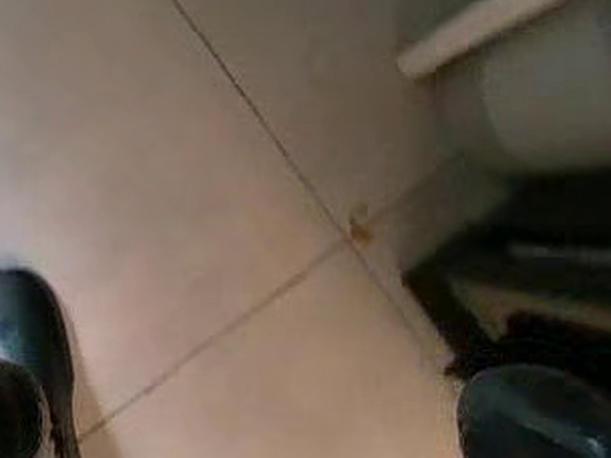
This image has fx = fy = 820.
Quick one: depth of pixel (304,304)? Answer in millimeters. 646 mm
farther from camera: pixel (95,330) or pixel (503,3)? Pixel (95,330)
How distant is pixel (503,3) from pixel (503,25)? Answer in millimeters. 17 mm
Which of pixel (3,378) and pixel (61,91) is at the greater distance from the camera? Pixel (61,91)
